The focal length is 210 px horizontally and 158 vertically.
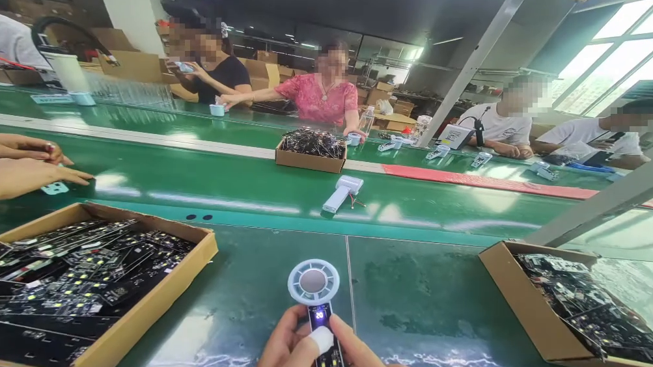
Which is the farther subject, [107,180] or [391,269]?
[107,180]

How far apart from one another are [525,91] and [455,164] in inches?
23.42

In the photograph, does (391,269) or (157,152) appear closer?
(391,269)

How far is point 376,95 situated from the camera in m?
3.886

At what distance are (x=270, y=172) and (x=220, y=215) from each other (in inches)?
9.50

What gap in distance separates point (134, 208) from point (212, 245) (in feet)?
0.763

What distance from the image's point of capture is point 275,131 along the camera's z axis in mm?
1252

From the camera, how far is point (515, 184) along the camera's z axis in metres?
0.817

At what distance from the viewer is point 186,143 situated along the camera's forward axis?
0.663 m

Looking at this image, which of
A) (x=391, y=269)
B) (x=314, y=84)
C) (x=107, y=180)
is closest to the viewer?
(x=391, y=269)

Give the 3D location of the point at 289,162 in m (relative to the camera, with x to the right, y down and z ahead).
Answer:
(-0.112, -0.084, 0.619)

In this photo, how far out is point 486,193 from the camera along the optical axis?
2.263 feet

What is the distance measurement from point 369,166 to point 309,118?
0.644m

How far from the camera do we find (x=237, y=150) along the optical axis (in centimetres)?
64.2

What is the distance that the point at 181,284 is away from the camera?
26.6 cm

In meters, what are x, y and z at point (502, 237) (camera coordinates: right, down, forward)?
(0.428, 0.173, 0.494)

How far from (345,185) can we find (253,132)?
1005 millimetres

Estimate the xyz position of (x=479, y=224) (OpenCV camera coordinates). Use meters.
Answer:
(0.397, 0.139, 0.526)

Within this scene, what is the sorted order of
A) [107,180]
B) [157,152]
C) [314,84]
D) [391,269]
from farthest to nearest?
1. [314,84]
2. [157,152]
3. [107,180]
4. [391,269]

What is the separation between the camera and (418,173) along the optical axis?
2.370 feet

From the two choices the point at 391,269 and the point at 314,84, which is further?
the point at 314,84

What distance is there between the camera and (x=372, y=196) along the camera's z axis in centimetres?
55.1

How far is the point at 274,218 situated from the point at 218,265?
141mm
